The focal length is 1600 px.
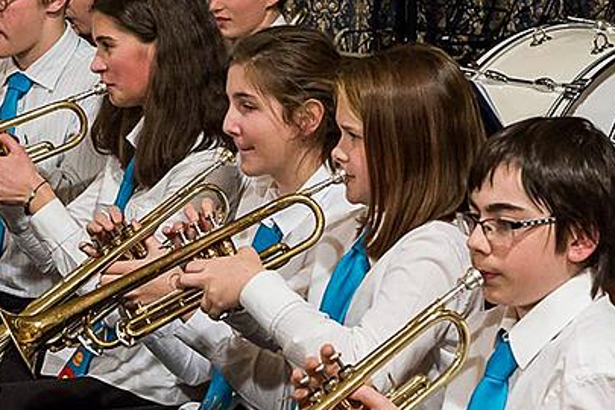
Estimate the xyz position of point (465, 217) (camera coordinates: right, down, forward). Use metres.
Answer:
(0.26, 0.02, 2.63)

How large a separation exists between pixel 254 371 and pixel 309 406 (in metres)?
0.68

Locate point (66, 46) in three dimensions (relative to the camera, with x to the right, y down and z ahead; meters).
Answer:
(-0.64, -0.42, 4.25)

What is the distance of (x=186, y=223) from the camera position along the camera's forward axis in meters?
2.97

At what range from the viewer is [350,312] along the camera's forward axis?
292 centimetres

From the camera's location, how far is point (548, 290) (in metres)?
2.45

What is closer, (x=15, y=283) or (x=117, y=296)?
(x=117, y=296)

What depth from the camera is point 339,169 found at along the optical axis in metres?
2.96

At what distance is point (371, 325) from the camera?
2.68 metres

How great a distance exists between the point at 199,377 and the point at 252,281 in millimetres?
504

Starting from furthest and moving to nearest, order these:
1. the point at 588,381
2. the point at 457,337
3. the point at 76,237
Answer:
1. the point at 76,237
2. the point at 457,337
3. the point at 588,381

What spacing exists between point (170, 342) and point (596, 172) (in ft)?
3.55

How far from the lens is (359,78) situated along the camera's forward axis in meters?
2.87

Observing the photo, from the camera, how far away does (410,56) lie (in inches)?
114

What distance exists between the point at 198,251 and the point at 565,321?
78 centimetres

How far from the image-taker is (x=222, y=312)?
9.39 ft

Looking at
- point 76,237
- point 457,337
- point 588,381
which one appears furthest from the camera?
point 76,237

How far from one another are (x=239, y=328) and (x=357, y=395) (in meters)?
0.69

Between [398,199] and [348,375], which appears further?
[398,199]

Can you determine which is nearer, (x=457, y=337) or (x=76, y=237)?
(x=457, y=337)

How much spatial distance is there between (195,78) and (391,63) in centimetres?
91

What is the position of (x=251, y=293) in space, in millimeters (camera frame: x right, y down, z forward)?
(-97, 153, 2785)

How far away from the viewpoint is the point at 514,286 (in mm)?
2443
